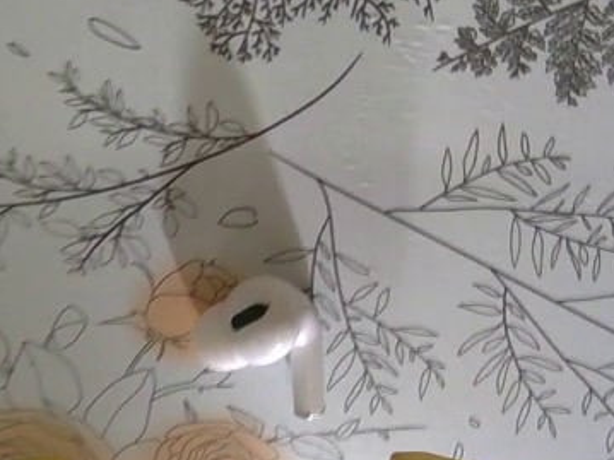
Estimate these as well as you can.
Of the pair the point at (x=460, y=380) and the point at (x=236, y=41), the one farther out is the point at (x=460, y=380).
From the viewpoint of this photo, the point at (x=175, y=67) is 11 cm away.
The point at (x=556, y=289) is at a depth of 14 cm.
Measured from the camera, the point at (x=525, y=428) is 15 cm away.
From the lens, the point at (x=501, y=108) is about 12 cm away.
